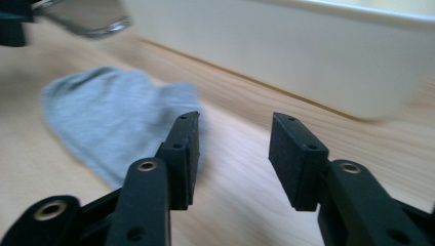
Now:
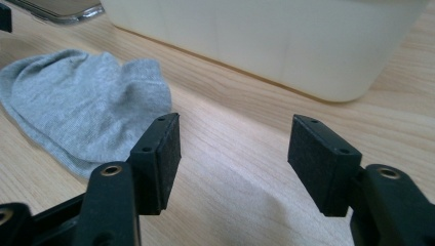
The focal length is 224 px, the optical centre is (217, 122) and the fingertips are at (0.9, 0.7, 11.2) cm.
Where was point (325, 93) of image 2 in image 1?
[353, 109]
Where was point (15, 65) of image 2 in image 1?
[55, 83]
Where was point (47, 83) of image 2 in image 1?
[84, 100]
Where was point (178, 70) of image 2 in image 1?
[205, 85]
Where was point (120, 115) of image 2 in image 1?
[156, 135]
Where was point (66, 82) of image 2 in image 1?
[102, 99]
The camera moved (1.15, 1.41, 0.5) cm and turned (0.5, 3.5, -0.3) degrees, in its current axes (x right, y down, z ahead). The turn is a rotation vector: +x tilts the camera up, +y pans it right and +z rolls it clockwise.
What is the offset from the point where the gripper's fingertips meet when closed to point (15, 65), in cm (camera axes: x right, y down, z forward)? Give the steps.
Match in image 1: (55, 83)
Lens distortion: small
With the camera's turn undone = (55, 83) rotated by (-0.5, -3.5, 0.3) degrees = (34, 82)
Disparity in x = 34 - 15 = 19 px
Pixels from centre = 34 - 217 = -183 px
Depth = (focal length * move right - pixels from centre * move ahead) / disparity = (224 * 1.15 - (-183) * 0.5) / 19 = (257.6 - (-91.5)) / 19 = 349.1 / 19 = 18.4 cm
Right of the camera: about -16.7 cm
Down from the camera: about -4.8 cm
From the fingertips = (right, down, depth) - fingertips = (-16.7, -4.8, 18.4) - (0.9, 0.7, 11.2) = (-17.6, -5.5, 7.2) cm
If I closed now, would that point be between the fingertips? no
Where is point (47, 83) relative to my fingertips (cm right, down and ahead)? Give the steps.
Match in image 1: (84, 100)
Lens distortion: small
With the camera's turn undone = (84, 100) rotated by (-0.5, -3.5, 0.3) degrees = (65, 100)
Disparity in x = 65 - 47 = 18 px
Pixels from centre = 65 - 217 = -152 px
Depth = (focal length * move right - pixels from centre * move ahead) / disparity = (224 * 1.15 - (-152) * 0.5) / 18 = (257.6 - (-76)) / 18 = 333.6 / 18 = 18.5 cm
Right of the camera = (x - centre x) * depth / focal length = (47 - 217) * 18.5 / 224 = -14.0 cm
Down from the camera = (y - centre y) * depth / focal length = (83 - 122) * 18.5 / 224 = -3.2 cm
From the fingertips = (right, down, depth) - fingertips = (-14.0, -3.2, 18.5) - (0.9, 0.7, 11.2) = (-14.9, -3.9, 7.3) cm
If I closed now, would that point be between the fingertips? no
